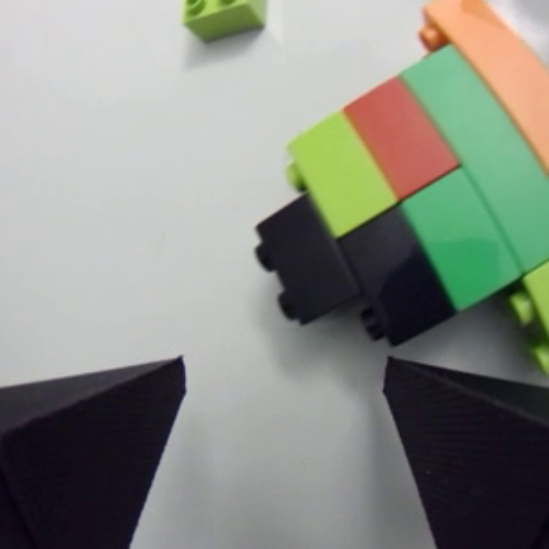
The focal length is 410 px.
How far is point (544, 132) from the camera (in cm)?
8.5
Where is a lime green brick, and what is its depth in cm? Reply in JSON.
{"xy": [333, 171], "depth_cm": 10.6}
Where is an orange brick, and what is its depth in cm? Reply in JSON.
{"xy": [463, 22], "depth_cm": 9.4}
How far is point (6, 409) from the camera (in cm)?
4.9
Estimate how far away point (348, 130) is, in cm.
10.6
